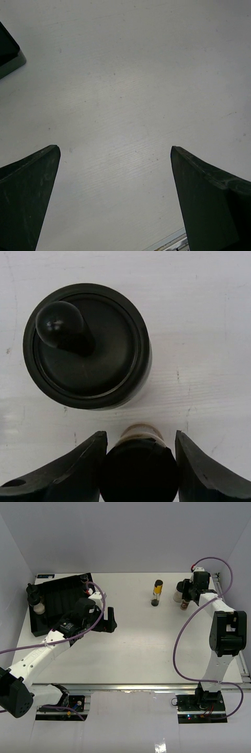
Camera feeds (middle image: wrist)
Prompt: I'm wondering whether the black-capped jar at pixel (86, 345) is less wide than 4in. Return JSON.
Response: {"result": true}

Prompt: How far is the black-capped jar at pixel (86, 345) from where the picture was taken? Report lengths in inches. Return JSON.
Response: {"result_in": 4}

